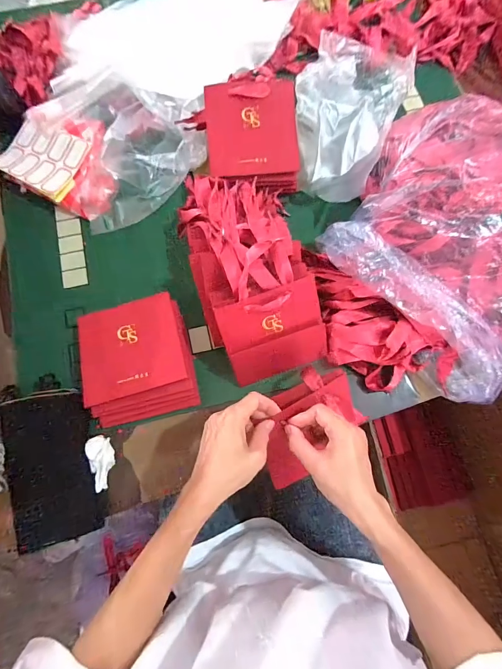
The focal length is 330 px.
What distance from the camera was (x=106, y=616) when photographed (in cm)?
30.8

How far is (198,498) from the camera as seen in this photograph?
1.091 ft

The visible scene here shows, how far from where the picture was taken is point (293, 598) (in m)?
0.339

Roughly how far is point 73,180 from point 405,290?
0.537 m

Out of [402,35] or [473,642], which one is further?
[402,35]

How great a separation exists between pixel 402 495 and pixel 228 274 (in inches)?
30.90

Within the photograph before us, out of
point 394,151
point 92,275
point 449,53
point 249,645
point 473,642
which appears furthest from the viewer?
point 449,53

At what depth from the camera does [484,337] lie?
419mm

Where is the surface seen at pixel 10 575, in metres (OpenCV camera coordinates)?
(-0.626, 0.629, 0.865)

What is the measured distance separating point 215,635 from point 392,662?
0.151m

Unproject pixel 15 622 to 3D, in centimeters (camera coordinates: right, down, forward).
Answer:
(-60.5, 74.0, 85.2)

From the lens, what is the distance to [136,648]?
1.012 feet

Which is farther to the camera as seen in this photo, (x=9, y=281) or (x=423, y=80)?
(x=423, y=80)

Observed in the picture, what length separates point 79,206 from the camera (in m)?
0.535

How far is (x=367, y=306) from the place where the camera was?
46.5cm

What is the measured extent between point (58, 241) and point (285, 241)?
376 mm

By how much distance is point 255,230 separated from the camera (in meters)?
0.444

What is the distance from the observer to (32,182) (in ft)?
1.746

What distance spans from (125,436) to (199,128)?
0.518 m

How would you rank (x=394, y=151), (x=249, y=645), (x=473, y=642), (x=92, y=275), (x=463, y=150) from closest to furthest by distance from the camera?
(x=249, y=645)
(x=473, y=642)
(x=463, y=150)
(x=394, y=151)
(x=92, y=275)

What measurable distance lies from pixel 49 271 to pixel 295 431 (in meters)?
0.450

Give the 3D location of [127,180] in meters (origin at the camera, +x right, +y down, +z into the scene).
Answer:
(-0.202, -0.252, 0.542)

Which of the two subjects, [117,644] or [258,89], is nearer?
[117,644]
